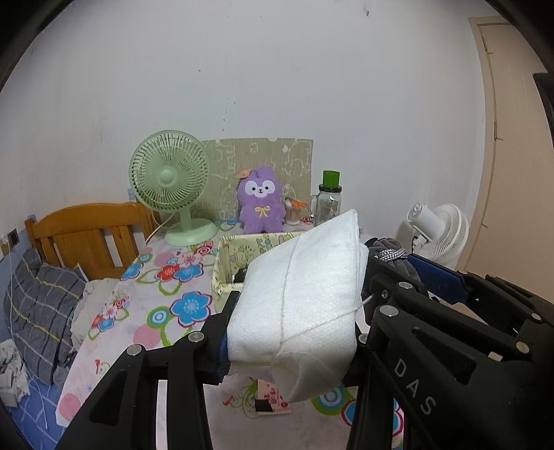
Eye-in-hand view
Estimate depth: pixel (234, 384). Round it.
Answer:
around 23 centimetres
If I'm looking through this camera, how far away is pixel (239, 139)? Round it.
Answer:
around 63 centimetres
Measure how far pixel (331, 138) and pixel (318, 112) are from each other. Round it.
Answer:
around 10 centimetres
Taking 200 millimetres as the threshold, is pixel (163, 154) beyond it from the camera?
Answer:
yes
